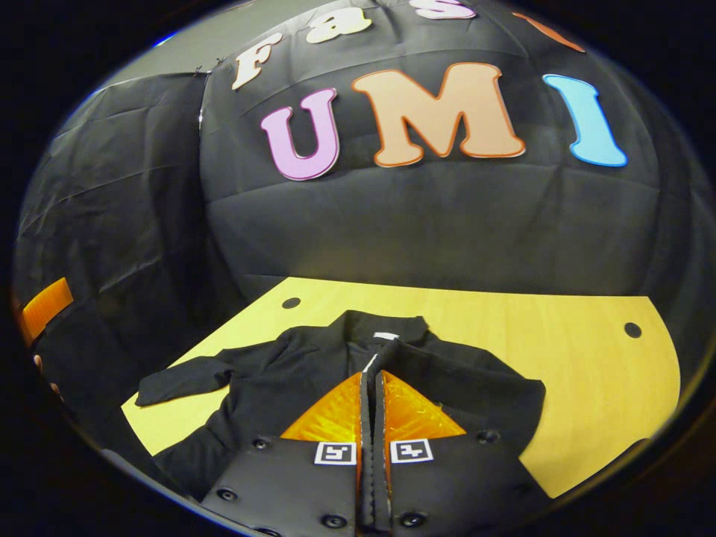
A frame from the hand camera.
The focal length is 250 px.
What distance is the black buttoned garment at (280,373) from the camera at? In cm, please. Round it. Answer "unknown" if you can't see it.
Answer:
38 centimetres.
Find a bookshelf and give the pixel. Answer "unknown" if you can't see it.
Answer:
unknown
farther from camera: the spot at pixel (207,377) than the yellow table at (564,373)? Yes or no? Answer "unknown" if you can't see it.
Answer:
Yes
